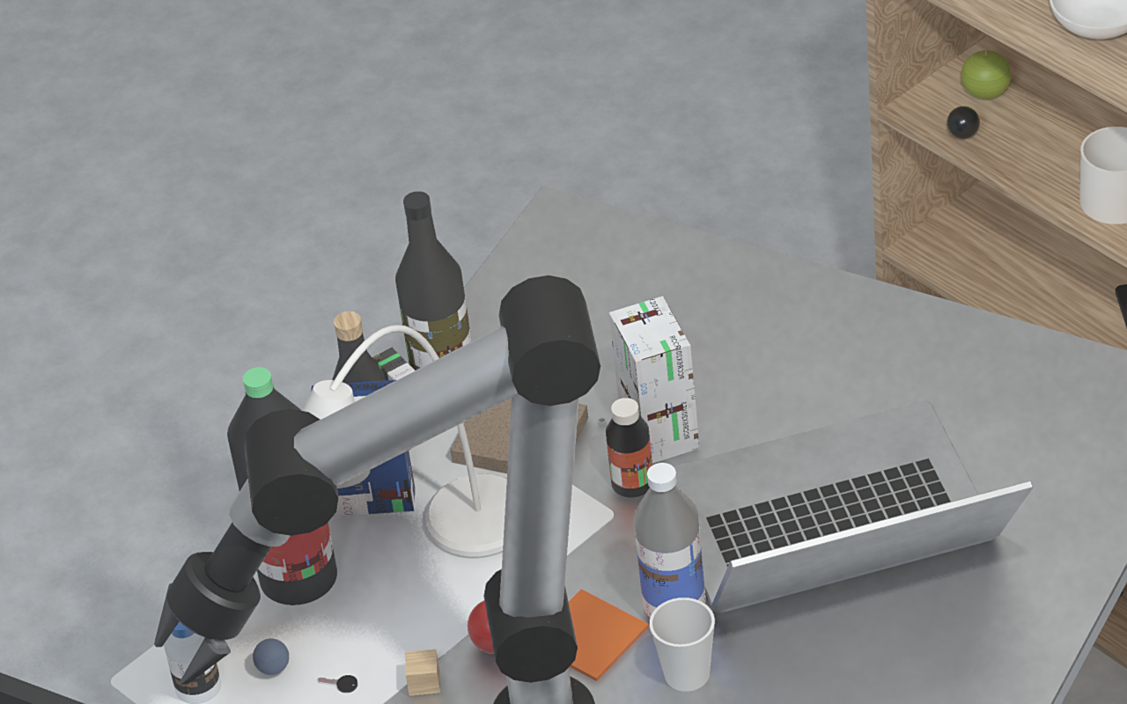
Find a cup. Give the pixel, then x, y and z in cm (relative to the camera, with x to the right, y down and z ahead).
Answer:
(683, 641), at (12.9, 31.2, 374.1)

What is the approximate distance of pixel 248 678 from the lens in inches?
149.23

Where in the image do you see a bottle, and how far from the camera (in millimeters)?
(430, 288), 3928 millimeters

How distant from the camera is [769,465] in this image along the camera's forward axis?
3.938 m

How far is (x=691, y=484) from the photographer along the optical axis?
154.63 inches

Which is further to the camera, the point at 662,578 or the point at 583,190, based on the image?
the point at 583,190

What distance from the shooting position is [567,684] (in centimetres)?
363.2

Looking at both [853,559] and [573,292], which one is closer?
[573,292]

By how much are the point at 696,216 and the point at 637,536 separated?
1.894 m

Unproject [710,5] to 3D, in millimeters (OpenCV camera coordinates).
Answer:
(251, -591, 5938)

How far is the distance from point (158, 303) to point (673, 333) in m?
1.804

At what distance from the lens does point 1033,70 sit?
457.1cm

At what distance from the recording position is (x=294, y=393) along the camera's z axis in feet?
17.518

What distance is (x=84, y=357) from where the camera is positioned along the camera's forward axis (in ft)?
17.849

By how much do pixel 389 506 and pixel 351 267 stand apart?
1629 mm

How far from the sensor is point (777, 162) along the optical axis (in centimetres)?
563.0

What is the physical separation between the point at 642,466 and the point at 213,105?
213.9 cm

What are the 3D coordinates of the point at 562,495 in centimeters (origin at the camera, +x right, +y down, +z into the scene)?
(-0.1, 14.1, 342.3)

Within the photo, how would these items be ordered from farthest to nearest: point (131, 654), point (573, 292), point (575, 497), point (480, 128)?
point (480, 128) → point (131, 654) → point (575, 497) → point (573, 292)
